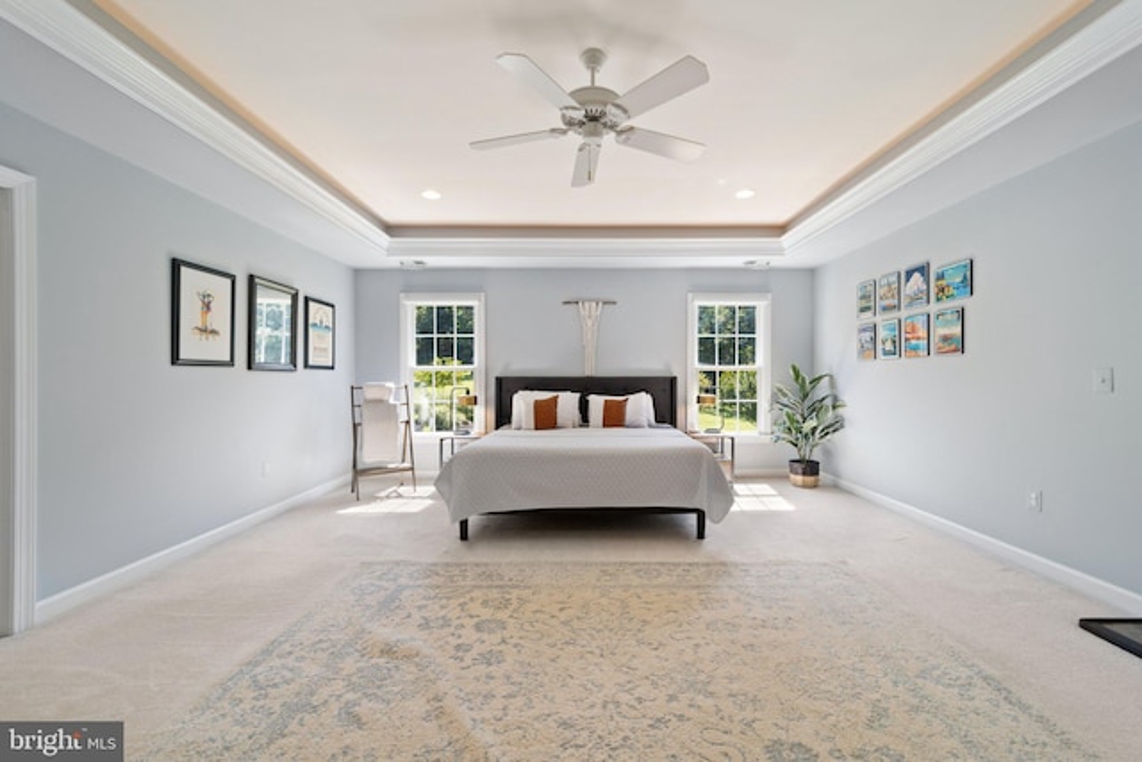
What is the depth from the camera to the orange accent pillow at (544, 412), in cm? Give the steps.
Edges: (545, 397), (545, 430)
Actual span across the view ≈ 33.0 cm
Apparent span = 430 - 397 = 33 px
Focal length ≈ 550 px
Distance = focal length * actual span / apparent span = 550 * 33.0 / 33 = 550.0 cm
